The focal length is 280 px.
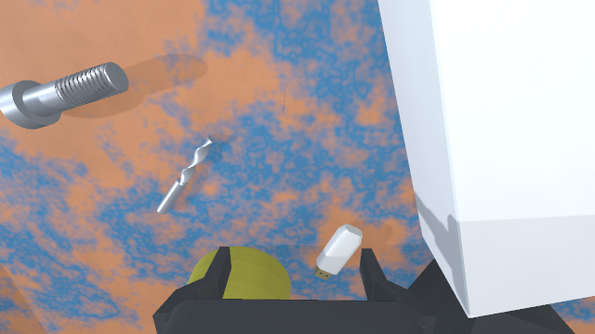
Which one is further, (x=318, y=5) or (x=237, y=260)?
(x=237, y=260)

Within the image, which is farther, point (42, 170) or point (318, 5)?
point (42, 170)

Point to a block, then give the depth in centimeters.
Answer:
(500, 143), 10.1 centimeters

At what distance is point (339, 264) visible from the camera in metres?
0.199

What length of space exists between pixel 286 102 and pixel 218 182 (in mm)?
70

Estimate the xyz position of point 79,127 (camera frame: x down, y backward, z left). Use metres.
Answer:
(-0.024, -0.173, 0.133)

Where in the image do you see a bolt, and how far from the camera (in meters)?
[59,95], 0.144 meters

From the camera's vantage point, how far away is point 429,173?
0.135 m

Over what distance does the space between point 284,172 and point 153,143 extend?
8.3 cm

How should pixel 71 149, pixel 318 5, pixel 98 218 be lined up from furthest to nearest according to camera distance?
pixel 98 218 → pixel 71 149 → pixel 318 5

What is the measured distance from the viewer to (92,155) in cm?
18.1

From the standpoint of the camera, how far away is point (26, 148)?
180 mm

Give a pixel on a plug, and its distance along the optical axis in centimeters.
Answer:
[337,250], 19.4 centimeters

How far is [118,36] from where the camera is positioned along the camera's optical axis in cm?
14.9

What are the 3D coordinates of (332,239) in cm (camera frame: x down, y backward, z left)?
(5.1, -19.6, -2.4)

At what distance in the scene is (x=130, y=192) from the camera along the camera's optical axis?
7.56 inches

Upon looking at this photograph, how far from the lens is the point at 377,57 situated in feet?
0.492

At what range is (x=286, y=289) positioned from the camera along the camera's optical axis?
207mm

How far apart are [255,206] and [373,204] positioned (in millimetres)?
80
